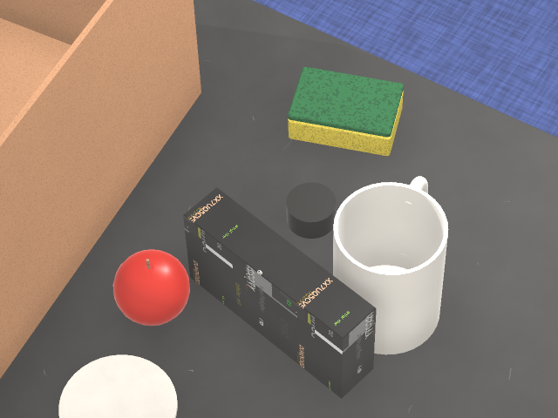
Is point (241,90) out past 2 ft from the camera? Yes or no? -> yes
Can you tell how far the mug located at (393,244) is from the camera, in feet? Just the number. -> 4.4
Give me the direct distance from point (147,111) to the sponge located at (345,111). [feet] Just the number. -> 0.6
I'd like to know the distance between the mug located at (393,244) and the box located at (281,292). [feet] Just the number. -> 0.4
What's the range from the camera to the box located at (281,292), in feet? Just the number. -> 4.1
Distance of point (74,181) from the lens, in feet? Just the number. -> 4.3
